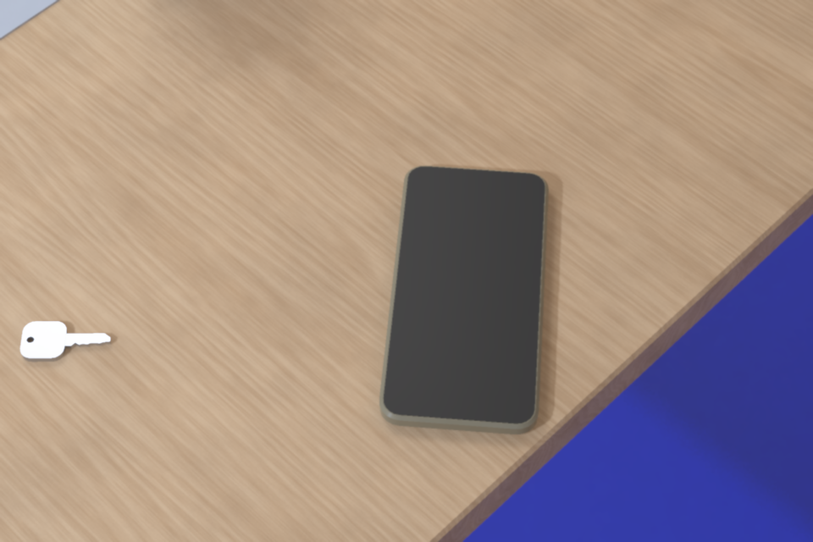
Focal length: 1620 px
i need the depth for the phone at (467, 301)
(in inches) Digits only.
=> 31.2
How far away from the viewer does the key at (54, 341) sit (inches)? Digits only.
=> 30.9
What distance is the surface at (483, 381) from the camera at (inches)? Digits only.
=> 30.2
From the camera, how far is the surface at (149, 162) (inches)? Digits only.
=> 33.7
